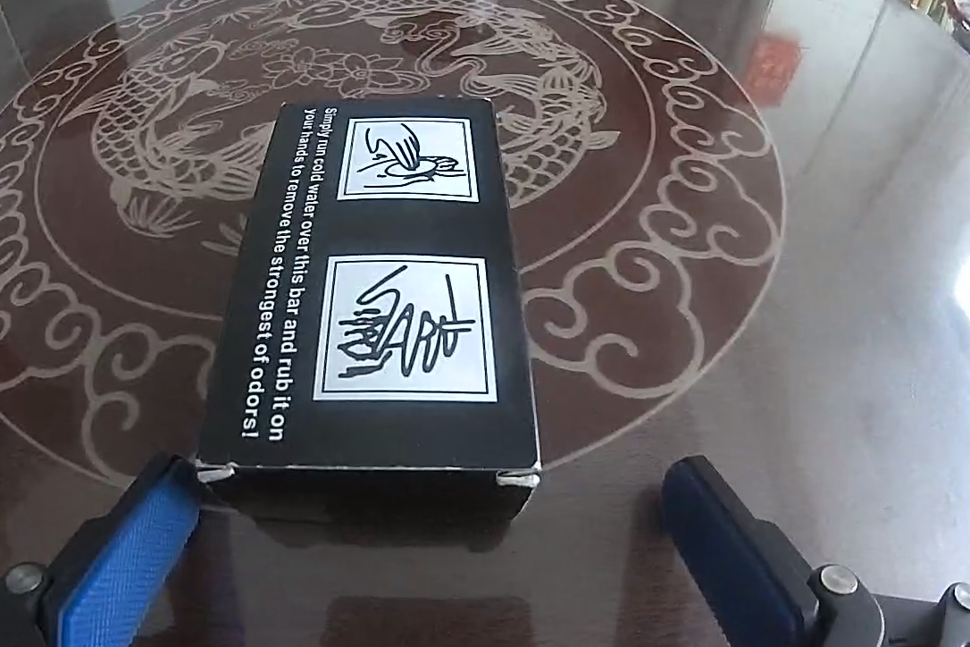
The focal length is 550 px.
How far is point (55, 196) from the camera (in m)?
0.146
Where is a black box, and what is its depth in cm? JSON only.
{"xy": [374, 339], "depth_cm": 8.9}
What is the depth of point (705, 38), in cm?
20.7
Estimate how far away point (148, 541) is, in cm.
7.5
